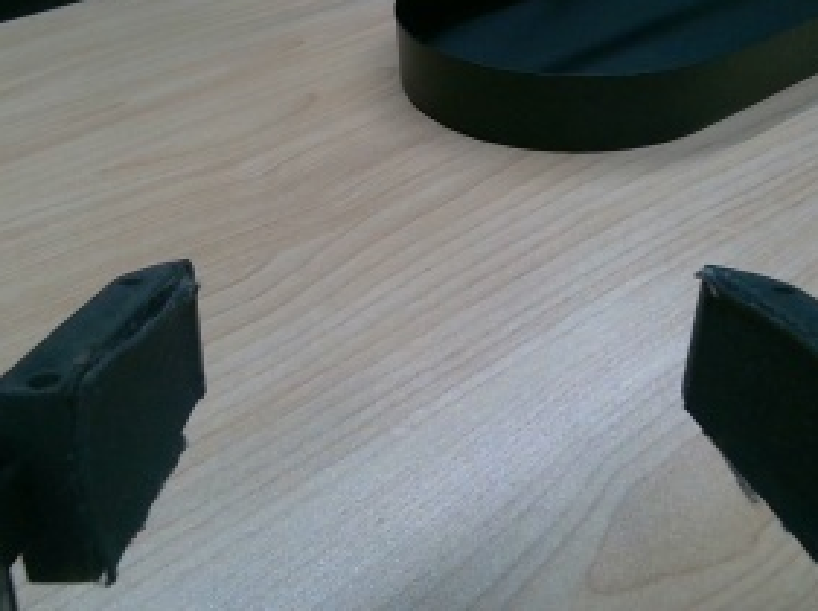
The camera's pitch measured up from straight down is 44°.
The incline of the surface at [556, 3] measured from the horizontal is 2°.
